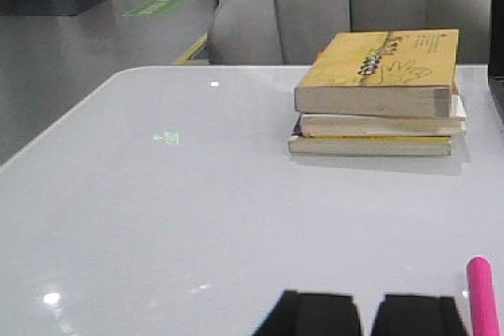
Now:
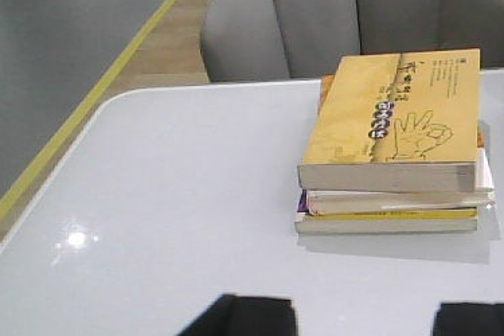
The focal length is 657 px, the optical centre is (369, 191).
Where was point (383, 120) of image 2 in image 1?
[372, 65]
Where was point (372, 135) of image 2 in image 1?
[362, 73]
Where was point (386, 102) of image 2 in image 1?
[375, 56]
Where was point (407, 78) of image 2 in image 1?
[394, 44]
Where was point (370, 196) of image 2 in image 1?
[357, 120]
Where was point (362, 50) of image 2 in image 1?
hidden
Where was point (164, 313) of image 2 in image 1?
[167, 197]
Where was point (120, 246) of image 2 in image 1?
[128, 158]
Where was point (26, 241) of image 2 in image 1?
[42, 152]
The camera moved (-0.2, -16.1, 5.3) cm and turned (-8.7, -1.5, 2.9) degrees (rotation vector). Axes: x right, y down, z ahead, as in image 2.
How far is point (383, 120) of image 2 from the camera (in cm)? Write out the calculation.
In image 1: (372, 65)
Lens distortion: small
Corrected for the turn = (372, 65) rotated by (8.7, 1.5, -2.9) degrees = (380, -43)
Parallax in y = -43 - 120 = -163 px
Pixels from centre = -43 - 191 = -234 px
Depth = (focal length × move down - pixels from centre × move ahead) / parallax = (657 × (-16.1) - (-234) × 5.3) / (-163) = (-10577.7 - (-1240.2)) / (-163) = -9337.5 / (-163) = 57.3 cm
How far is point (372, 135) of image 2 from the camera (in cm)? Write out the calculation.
In image 1: (362, 73)
Lens distortion: small
Corrected for the turn = (362, 73) rotated by (8.7, 1.5, -2.9) degrees = (370, -34)
Parallax in y = -34 - 135 = -169 px
Pixels from centre = -34 - 191 = -225 px
Depth = (focal length × move down - pixels from centre × move ahead) / parallax = (657 × (-16.1) - (-225) × 5.3) / (-169) = (-10577.7 - (-1192.5)) / (-169) = -9385.2 / (-169) = 55.5 cm
